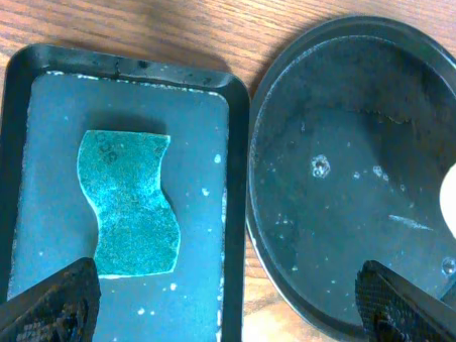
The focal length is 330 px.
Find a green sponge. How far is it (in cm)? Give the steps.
Pixel: (119, 154)
Edges: (121, 132), (136, 275)
Apparent size = sqrt((136 - 121)^2 + (275 - 132)^2) = 144 px
Physical size: about 11.6 cm
Distance = focal length * physical size / apparent size = 330 * 11.6 / 144 = 26.6 cm
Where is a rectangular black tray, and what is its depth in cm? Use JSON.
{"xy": [99, 75], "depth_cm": 28.6}
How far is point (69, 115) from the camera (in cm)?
27.5
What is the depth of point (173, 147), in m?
0.30
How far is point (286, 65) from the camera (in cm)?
33.5
